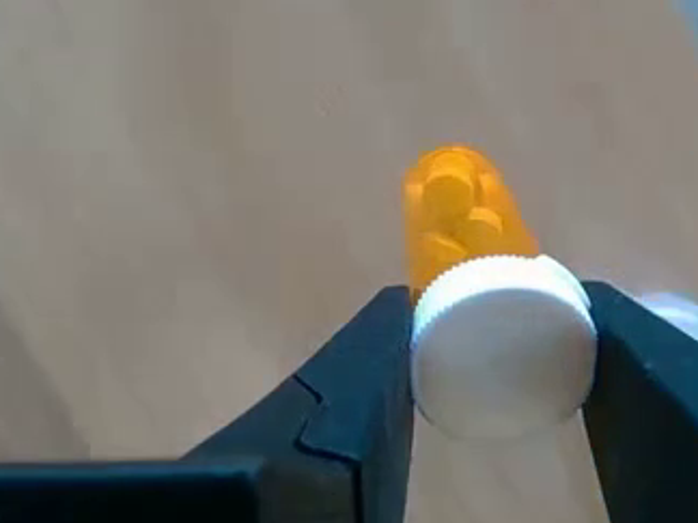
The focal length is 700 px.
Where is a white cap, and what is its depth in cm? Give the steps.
Position in the image: (500, 313)
Edge pixels: (504, 257), (504, 437)
Size in pixels = 437 - 257 = 180 px
Physical size: about 2.5 cm
Depth = focal length * physical size / size in pixels = 700 * 2.5 / 180 = 9.7 cm
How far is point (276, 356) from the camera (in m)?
0.184
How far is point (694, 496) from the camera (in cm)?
6.4
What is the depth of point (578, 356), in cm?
8.9
